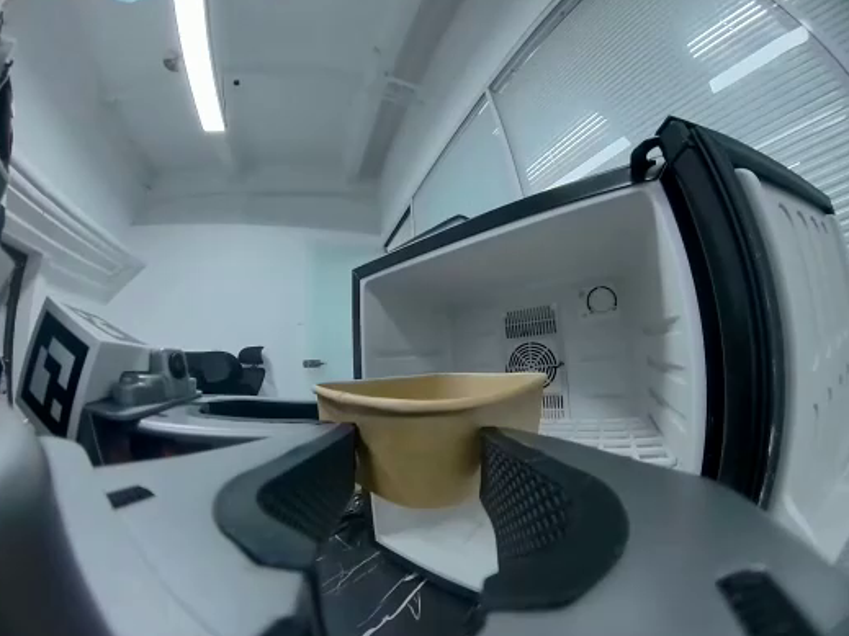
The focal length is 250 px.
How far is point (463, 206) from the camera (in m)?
1.310
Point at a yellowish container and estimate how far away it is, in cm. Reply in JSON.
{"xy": [417, 424], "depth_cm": 8.8}
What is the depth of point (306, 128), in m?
2.080
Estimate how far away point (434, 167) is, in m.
1.614
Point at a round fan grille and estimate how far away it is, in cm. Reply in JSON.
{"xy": [530, 355], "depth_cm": 38.8}
